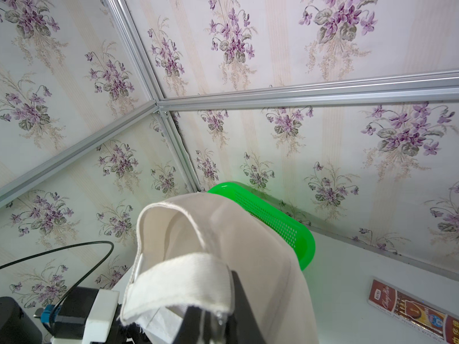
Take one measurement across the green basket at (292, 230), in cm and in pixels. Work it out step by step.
Real size ≈ 34.5 cm
Edges: (225, 182), (313, 256)
Apparent size = sqrt((313 - 225)^2 + (256 - 182)^2) = 115 px
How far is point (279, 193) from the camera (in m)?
0.619
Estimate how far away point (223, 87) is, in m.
0.530
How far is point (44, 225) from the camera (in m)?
0.515
